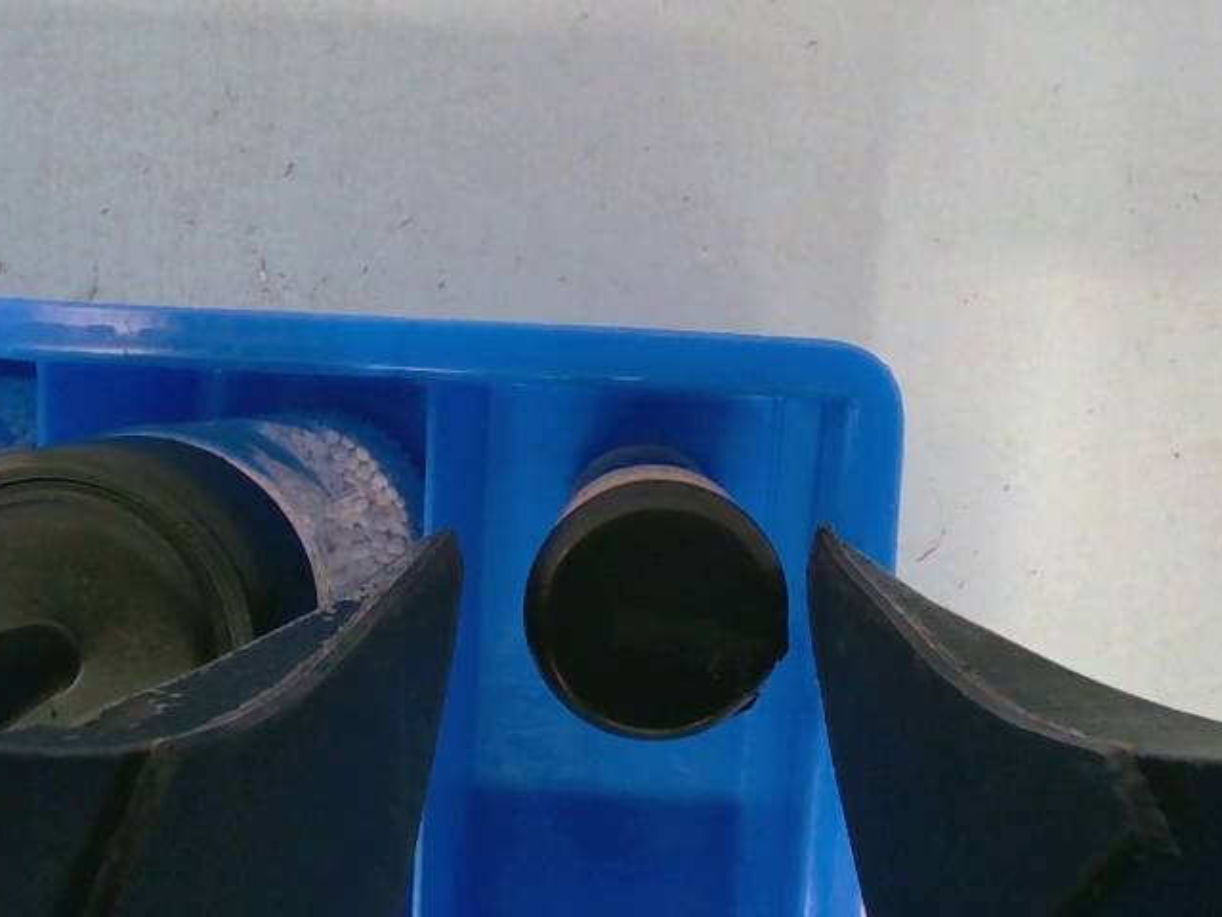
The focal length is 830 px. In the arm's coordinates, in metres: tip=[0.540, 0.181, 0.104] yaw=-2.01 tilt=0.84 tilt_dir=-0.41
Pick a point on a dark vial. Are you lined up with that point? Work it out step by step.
Dark vial: at (653, 612)
Spot straight below the gripper: (632, 552)
Gap right in the image ≈ 0.004 m
Gap up in the image ≈ -0.005 m
Image right, in the arm's axes = (cos(yaw), sin(yaw)) = (cos(-2.01), sin(-2.01)) = (-0.425, -0.905)
Image up, in the arm's axes = (-sin(yaw), cos(yaw)) = (0.905, -0.425)
Move = gap right × image right + gap up × image up = 0.004 × (-0.425, -0.905) + (-0.005) × (0.905, -0.425) = (-0.006, -0.001) m
Goal = tip + move = (0.540, 0.181) + (-0.006, -0.001) = (0.534, 0.180) m
Distance to move = √((-0.006)² + (-0.001)²) = 0.006 m
Lined up (within 0.02 m)? 0.006 < 0.02, so yes
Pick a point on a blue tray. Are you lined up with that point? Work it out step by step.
Blue tray: at (585, 822)
Spot straight below the gripper: (632, 552)
Gap right in the image ≈ -0.016 m
Gap up in the image ≈ -0.094 m
Image right, in the arm's axes = (cos(yaw), sin(yaw)) = (cos(-2.01), sin(-2.01)) = (-0.425, -0.905)
Image up, in the arm's axes = (-sin(yaw), cos(yaw)) = (0.905, -0.425)
Move = gap right × image right + gap up × image up = -0.016 × (-0.425, -0.905) + (-0.094) × (0.905, -0.425) = (-0.078, 0.054) m
Goal = tip + move = (0.540, 0.181) + (-0.078, 0.054) = (0.462, 0.235) m
Distance to move = √((-0.078)² + 0.054²) = 0.095 m
Lined up (within 0.02 m)? 0.095 ≥ 0.02, so no
